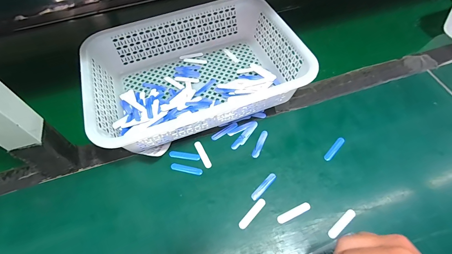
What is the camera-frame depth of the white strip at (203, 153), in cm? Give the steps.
Edges: (196, 141), (209, 168)
Actual size parallel to the image plane ≈ 4.8 cm
Apparent size = sqrt((209 - 196)^2 + (168 - 141)^2) = 30 px
Focal length ≈ 250 px
Distance = focal length * actual size / apparent size = 250 * 4.8 / 30 = 40.0 cm
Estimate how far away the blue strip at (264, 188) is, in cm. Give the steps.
Edges: (275, 174), (252, 199)
Actual size parallel to the image plane ≈ 5.1 cm
Apparent size = sqrt((275 - 252)^2 + (199 - 174)^2) = 34 px
Distance = focal length * actual size / apparent size = 250 * 5.1 / 34 = 37.5 cm
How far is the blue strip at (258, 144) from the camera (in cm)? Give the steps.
Edges: (266, 130), (253, 158)
Actual size parallel to the image plane ≈ 4.9 cm
Apparent size = sqrt((266 - 253)^2 + (158 - 130)^2) = 31 px
Distance = focal length * actual size / apparent size = 250 * 4.9 / 31 = 39.5 cm
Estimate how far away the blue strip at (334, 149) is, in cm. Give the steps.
Edges: (343, 138), (325, 160)
Actual size parallel to the image plane ≈ 4.7 cm
Apparent size = sqrt((343 - 325)^2 + (160 - 138)^2) = 28 px
Distance = focal length * actual size / apparent size = 250 * 4.7 / 28 = 42.0 cm
